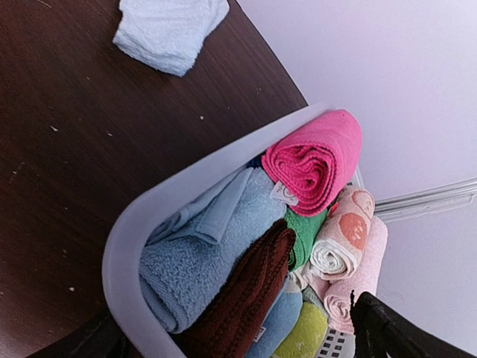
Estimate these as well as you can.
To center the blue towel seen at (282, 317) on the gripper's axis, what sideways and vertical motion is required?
To center the blue towel seen at (282, 317) on the tool axis, the gripper moves 3.3 cm to the right and 10.4 cm down.
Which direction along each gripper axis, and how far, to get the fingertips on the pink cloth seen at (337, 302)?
The gripper should go 8.9 cm to the right, 10.6 cm down and 8.2 cm forward.
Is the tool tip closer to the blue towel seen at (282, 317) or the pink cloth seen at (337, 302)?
The blue towel is nearer.
